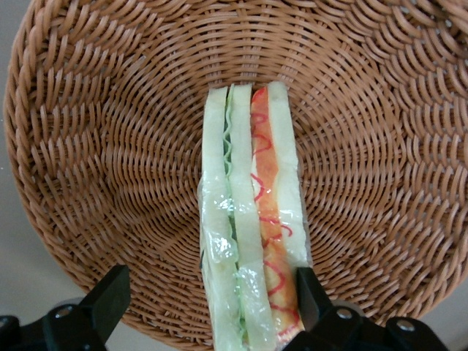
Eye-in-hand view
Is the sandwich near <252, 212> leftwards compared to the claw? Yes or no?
No.
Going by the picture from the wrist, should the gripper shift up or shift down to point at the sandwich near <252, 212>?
Up.
